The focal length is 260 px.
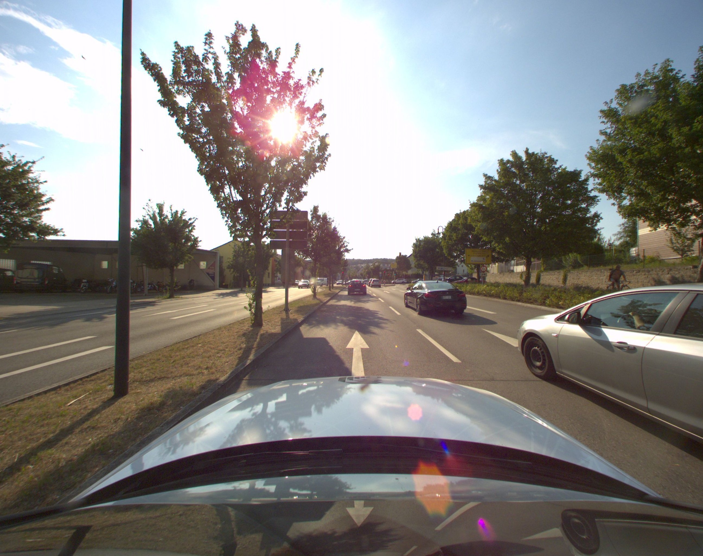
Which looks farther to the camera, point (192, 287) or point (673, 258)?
point (192, 287)

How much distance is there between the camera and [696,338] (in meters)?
2.14

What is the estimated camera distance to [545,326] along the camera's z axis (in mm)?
3854

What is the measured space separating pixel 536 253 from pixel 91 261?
5368 centimetres

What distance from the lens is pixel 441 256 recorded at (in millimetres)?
35811

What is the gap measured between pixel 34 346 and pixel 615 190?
16.9 m

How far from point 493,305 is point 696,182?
28.4ft

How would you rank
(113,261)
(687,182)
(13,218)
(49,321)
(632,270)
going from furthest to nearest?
(113,261), (632,270), (13,218), (49,321), (687,182)

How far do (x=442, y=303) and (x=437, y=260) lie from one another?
1065 inches

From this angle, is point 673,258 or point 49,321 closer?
point 49,321

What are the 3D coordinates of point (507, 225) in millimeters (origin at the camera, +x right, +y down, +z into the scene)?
(9899, -3299, 17293)

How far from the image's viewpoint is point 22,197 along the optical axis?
11200 mm

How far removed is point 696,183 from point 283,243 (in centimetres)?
1224

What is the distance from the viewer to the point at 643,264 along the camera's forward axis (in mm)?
19796

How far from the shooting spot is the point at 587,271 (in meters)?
23.0

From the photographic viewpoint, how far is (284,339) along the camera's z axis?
257 inches

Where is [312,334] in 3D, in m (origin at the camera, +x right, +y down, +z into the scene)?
(-1.20, 1.54, 7.15)

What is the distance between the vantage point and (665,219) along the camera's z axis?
761cm

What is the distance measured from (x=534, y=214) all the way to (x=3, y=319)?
25446mm

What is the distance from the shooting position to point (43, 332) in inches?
317

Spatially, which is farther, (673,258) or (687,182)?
(673,258)

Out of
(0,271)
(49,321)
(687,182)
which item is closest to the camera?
(687,182)

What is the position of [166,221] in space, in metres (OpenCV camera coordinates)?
(-15.13, -4.30, 21.00)
